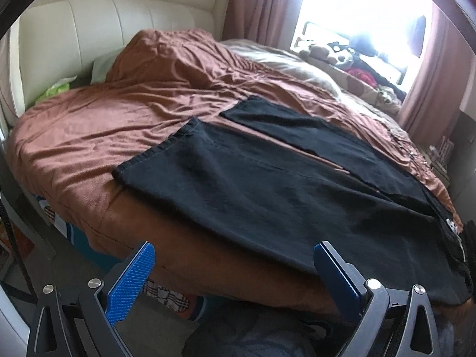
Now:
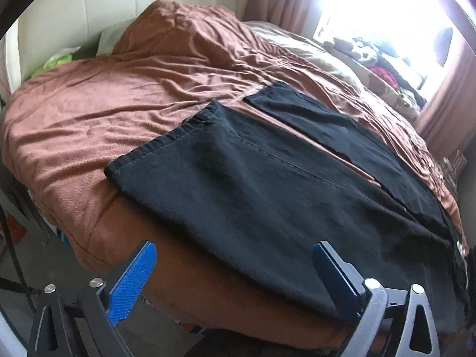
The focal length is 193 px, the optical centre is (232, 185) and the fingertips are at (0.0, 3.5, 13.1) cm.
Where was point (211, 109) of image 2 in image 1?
[192, 124]
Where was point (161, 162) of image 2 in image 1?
[154, 164]
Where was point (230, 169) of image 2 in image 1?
[205, 167]
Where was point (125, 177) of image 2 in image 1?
[128, 176]
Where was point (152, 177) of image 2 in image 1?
[148, 175]
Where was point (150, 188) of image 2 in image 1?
[147, 182]
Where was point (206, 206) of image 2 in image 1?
[189, 192]
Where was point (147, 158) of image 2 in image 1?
[144, 163]
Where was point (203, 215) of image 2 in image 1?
[186, 197]
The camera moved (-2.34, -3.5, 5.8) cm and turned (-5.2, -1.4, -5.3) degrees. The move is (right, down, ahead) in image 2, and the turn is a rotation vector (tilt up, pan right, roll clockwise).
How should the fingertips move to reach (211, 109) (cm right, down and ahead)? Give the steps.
Match in image 1: (192, 124)
Lens distortion: small
With the camera's turn undone = (192, 124) rotated by (5.2, 1.4, 5.3) degrees = (202, 101)
Shift in x = 202 − 211 = -9 px, too small to triangulate
Estimated depth ≈ 26.9 cm
Right of the camera ≈ -3.0 cm
Down from the camera ≈ -11.3 cm
From the fingertips = (right, down, depth) − fingertips = (-3.0, -11.3, 26.9) − (0.0, 3.5, 13.1) = (-3.0, -14.8, 13.8) cm
Would closing now pinch that exact spot? no
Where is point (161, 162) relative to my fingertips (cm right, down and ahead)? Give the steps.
Match in image 1: (154, 164)
Lens distortion: small
With the camera's turn undone = (154, 164) rotated by (5.2, 1.4, 5.3) degrees = (161, 139)
Shift in y = 139 − 162 = -23 px
Pixels from centre = 139 − 185 = -46 px
Depth = (focal length × move down − pixels from centre × move ahead) ÷ shift = (193 × (-3.5) − (-46) × 5.8) ÷ (-23) = (-675.5 − (-266.8)) ÷ (-23) = -408.7 ÷ (-23) = 17.8 cm
Right of the camera ≈ -6.9 cm
Down from the camera ≈ -2.3 cm
From the fingertips = (right, down, depth) − fingertips = (-6.9, -2.3, 17.8) − (0.0, 3.5, 13.1) = (-6.9, -5.8, 4.7) cm
Would closing now pinch that exact spot? no
